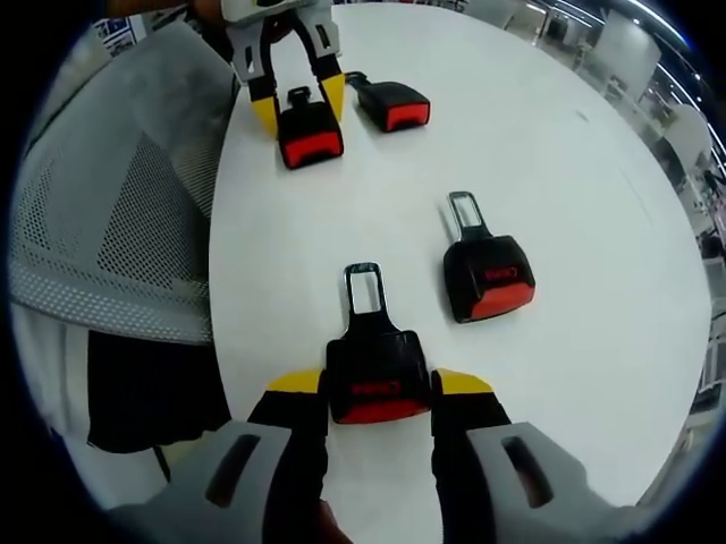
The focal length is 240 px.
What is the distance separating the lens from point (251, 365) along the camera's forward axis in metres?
0.130

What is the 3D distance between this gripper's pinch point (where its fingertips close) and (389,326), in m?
0.033

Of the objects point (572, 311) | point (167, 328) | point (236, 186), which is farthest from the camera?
point (236, 186)

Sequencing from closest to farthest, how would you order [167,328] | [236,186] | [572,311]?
[167,328] → [572,311] → [236,186]

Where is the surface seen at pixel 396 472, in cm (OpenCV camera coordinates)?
(1.6, 12.1, 10.8)

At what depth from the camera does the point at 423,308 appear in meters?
0.145

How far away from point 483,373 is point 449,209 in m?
0.121

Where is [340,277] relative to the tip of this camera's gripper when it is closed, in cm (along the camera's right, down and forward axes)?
(-2.2, -5.9, 2.6)

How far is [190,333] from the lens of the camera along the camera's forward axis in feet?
0.427

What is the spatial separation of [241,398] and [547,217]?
0.938ft

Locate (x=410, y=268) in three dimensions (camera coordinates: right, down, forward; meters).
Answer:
(0.026, -0.003, 0.155)

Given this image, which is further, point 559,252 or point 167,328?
point 559,252

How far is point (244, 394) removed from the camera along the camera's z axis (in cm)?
12.3

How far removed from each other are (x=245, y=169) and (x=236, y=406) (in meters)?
0.198

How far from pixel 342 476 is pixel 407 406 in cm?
6.6

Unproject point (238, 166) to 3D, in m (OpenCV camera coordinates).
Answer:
(-0.126, -0.103, 0.191)

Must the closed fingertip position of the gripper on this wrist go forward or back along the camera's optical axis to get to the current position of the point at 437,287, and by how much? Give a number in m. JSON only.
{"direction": "forward", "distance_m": 0.024}

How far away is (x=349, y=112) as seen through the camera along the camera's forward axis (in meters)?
0.219

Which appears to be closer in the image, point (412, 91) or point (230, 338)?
point (230, 338)

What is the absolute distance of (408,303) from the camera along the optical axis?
14.6cm

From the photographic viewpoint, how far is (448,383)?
92mm

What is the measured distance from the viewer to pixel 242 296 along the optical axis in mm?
146

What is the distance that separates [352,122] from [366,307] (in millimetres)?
188

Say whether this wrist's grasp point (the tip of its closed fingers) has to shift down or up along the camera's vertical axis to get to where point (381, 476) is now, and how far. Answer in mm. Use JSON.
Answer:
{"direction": "down", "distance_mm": 62}

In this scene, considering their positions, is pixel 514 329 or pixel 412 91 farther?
pixel 412 91

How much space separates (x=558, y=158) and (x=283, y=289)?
353 mm

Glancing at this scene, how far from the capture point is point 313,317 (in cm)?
14.2
